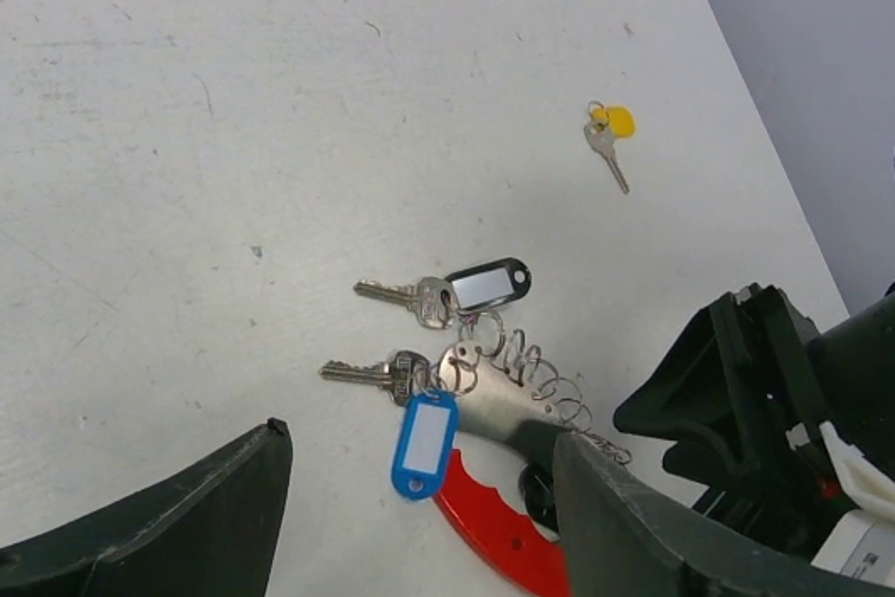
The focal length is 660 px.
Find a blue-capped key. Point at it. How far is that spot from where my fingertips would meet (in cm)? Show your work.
Where the fingertips would meet: at (418, 443), depth ≈ 14.9 cm
Blue-capped key: at (431, 422), depth ≈ 28.8 cm
Ahead = object depth − fingertip depth = 28.8 − 14.9 = 13.9 cm
Right of the fingertips ≈ 0.1 cm
Down from the fingertips ≈ 0.7 cm
Straight-line distance = √(ahead² + right² + down²) = √(13.9² + 0.1² + 0.7²) = 13.9 cm
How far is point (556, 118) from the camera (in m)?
0.424
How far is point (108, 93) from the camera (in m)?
0.247
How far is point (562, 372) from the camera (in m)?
0.364
